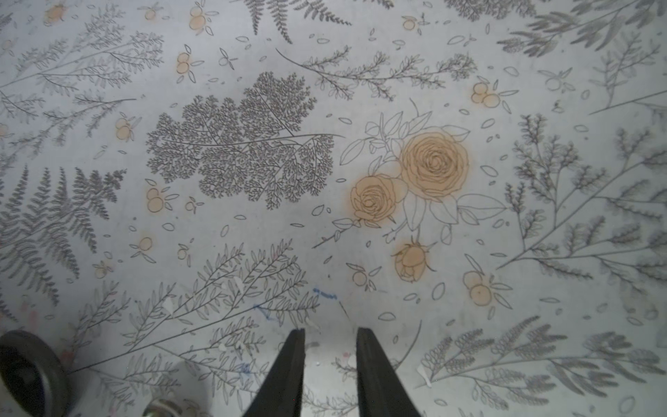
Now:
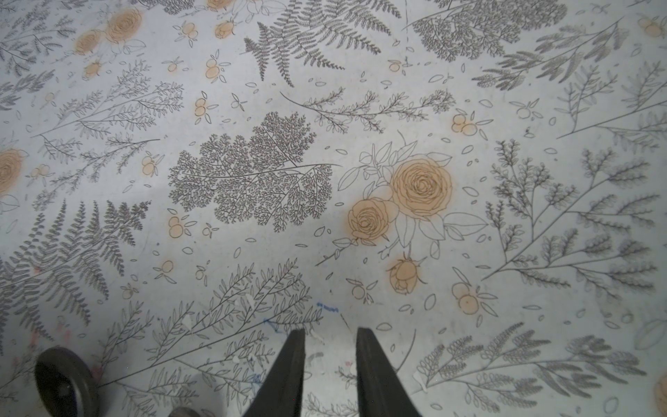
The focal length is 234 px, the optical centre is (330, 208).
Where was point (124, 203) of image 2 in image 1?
[95, 171]
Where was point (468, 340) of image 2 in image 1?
[478, 333]
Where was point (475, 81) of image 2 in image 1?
[501, 45]
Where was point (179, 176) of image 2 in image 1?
[159, 143]
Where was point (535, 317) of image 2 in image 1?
[552, 310]
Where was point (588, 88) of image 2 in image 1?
[628, 58]
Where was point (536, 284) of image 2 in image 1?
[556, 275]
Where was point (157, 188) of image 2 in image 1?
[133, 156]
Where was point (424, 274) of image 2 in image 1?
[433, 261]
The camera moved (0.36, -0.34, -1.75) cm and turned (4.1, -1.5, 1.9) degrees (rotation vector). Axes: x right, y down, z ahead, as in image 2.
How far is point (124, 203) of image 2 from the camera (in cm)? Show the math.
Match in image 1: (95, 171)
Lens distortion: small
Without the rotation = (95, 171) rotated by (-4.1, 1.5, -1.9) degrees = (108, 196)
Shift in x = 108 - 124 = -16 px
Pixels from centre = 108 - 330 = -222 px
Depth = (focal length · move right - pixels from centre · move ahead) / shift = (234 · 0.36 - (-222) · (-1.75)) / (-16) = (84.24 - 388.5) / (-16) = -304.26 / (-16) = 19.0 cm
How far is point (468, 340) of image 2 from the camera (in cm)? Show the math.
Match in image 1: (478, 333)
Lens distortion: small, but non-square pixels can throw off triangulation
Estimated depth ≈ 13.1 cm
